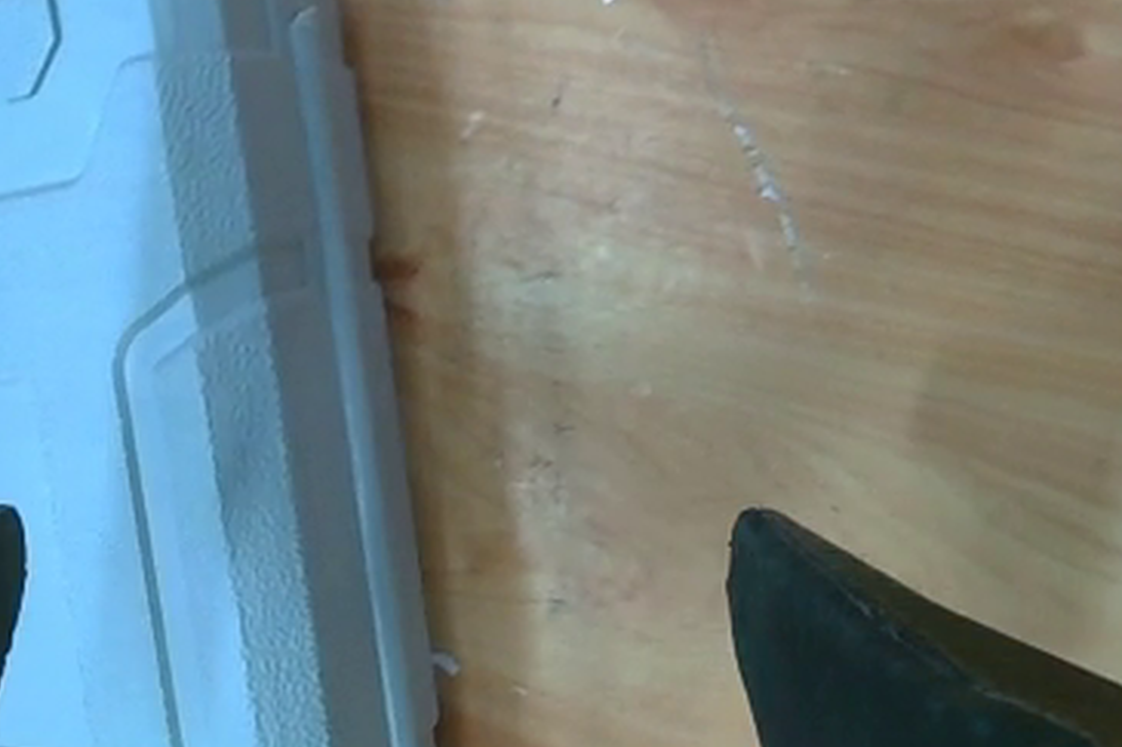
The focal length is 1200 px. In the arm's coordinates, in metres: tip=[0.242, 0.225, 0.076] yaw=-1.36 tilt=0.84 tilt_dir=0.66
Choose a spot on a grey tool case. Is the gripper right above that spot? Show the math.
Grey tool case: pixel (44, 192)
Where the gripper would land: (545, 454)
Gap right in the picture ≈ -0.064 m
Gap up in the picture ≈ 0.044 m
Picture right, in the arm's axes = (cos(yaw), sin(yaw)) = (cos(-1.36), sin(-1.36)) = (0.209, -0.978)
Picture up, in the arm's axes = (-sin(yaw), cos(yaw)) = (0.978, 0.209)
Move = gap right × picture right + gap up × picture up = -0.064 × (0.209, -0.978) + 0.044 × (0.978, 0.209) = (0.030, 0.072) m
Target = tip + move = (0.242, 0.225) + (0.030, 0.072) = (0.272, 0.297) m
Length of the move = √(0.030² + 0.072²) = 0.078 m
Lined up (within 0.02 m)? 0.078 ≥ 0.02, so no
